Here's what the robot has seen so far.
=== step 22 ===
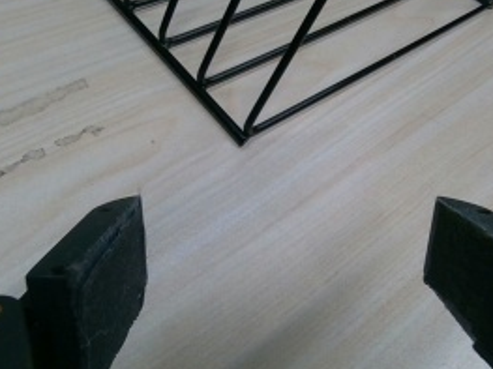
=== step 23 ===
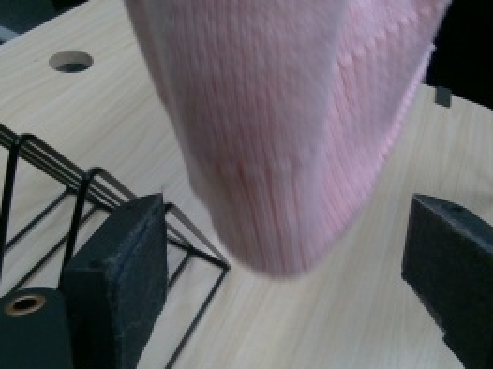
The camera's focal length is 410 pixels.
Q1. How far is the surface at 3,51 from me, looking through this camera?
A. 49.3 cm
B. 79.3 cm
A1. A.

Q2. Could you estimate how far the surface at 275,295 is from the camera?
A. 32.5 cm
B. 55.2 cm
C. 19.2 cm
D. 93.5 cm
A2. A.

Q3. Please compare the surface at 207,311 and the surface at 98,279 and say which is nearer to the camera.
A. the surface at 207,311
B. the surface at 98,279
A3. B.

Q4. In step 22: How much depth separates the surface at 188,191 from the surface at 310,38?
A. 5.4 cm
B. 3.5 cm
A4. A.

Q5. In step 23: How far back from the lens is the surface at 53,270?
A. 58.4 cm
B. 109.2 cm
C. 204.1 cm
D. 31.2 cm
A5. D.

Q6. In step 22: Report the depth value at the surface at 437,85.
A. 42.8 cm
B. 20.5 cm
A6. B.

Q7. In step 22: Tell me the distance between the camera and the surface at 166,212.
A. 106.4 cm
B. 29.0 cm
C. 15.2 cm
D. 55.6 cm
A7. C.

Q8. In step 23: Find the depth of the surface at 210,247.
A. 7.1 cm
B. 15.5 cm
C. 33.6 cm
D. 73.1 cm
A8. C.

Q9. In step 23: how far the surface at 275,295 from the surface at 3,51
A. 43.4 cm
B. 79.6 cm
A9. A.

